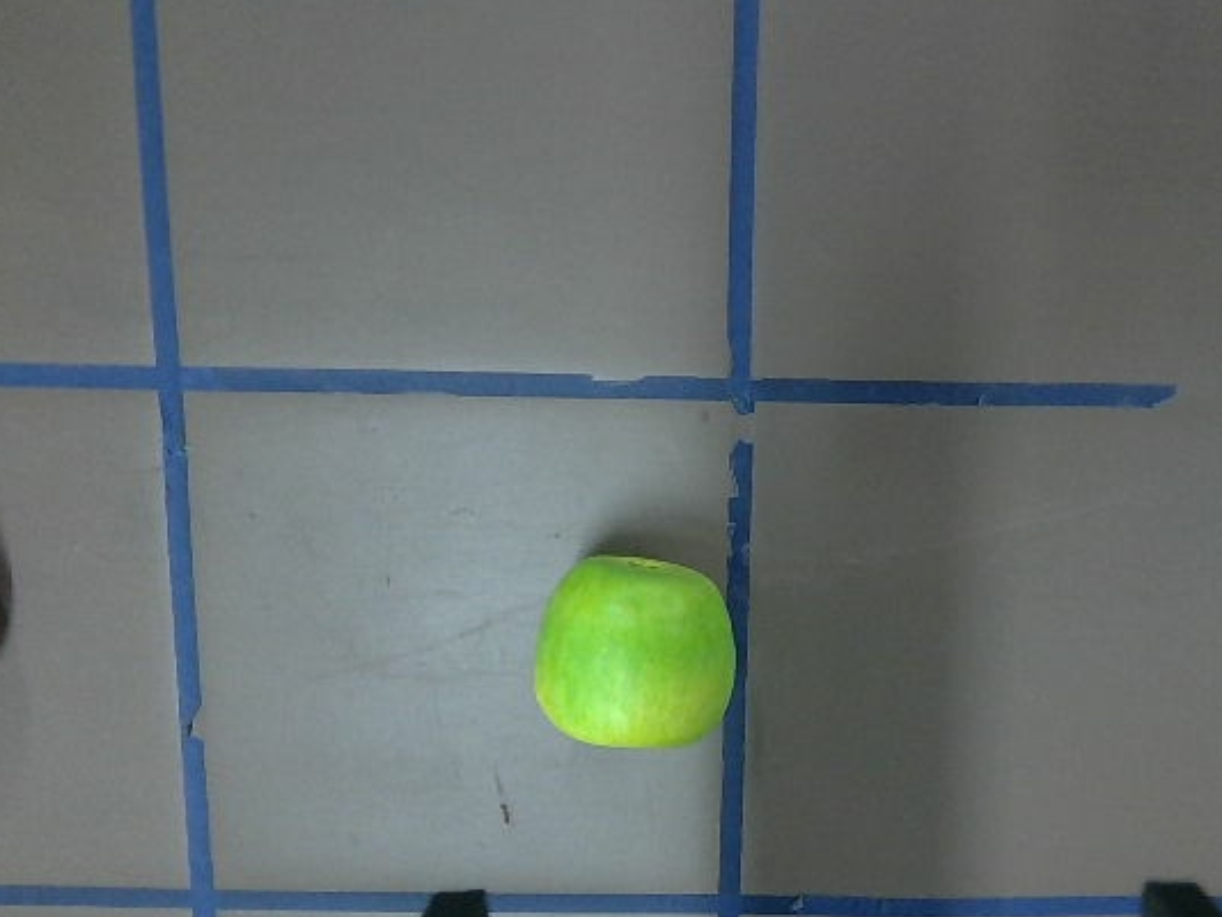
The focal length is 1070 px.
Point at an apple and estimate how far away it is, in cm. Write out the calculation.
Location: (636, 647)
Edges: (537, 651), (734, 651)
Apparent size = 734 - 537 = 197 px
Actual size ≈ 7.9 cm
Distance from the camera = focal length * actual size / apparent size = 1070 * 7.9 / 197 = 42.9 cm
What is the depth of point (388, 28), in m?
0.414
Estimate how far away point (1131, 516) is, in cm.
46.6
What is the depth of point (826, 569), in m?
0.470
